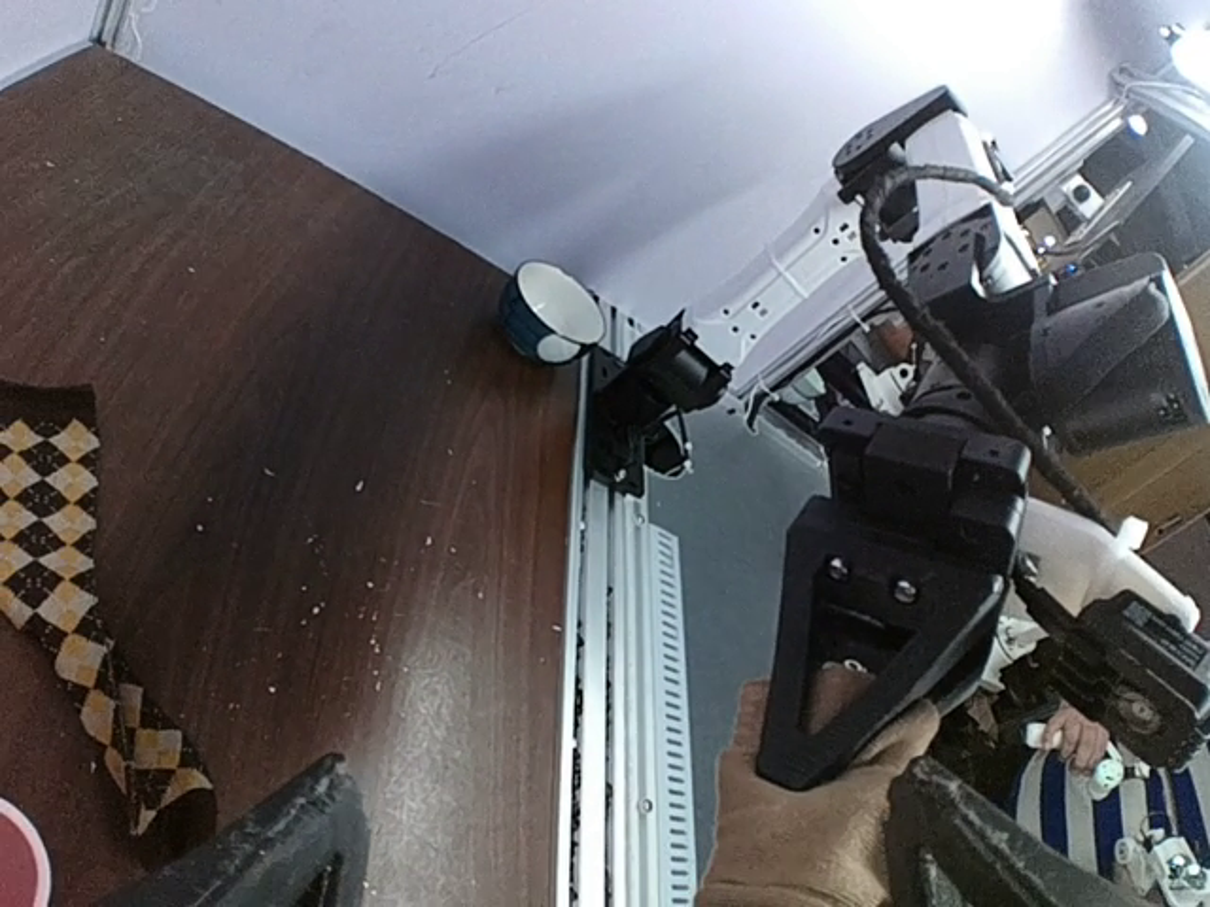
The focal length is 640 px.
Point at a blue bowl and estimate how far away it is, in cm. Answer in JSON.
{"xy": [553, 320], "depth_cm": 63.2}
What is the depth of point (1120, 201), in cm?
58.8
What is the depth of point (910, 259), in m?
0.290
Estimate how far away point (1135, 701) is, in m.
0.128
